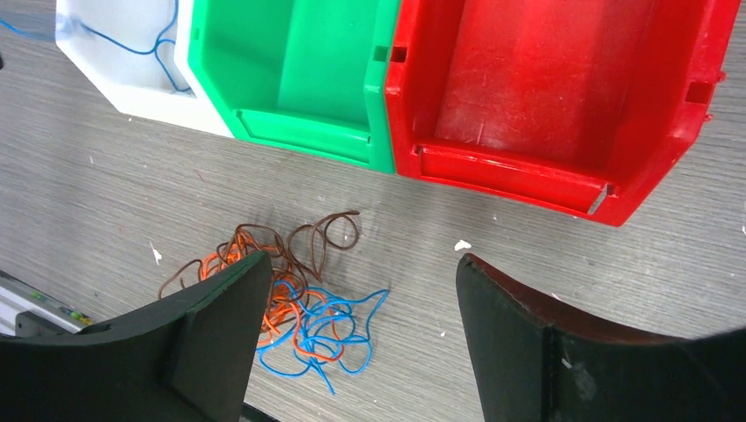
### Would pulling the red bin at (550, 92) to the right bring it closer to the centre of the photo?
no

### After flipping this image so top swaps with bottom, is the red bin at (550, 92) on the right or left?
right

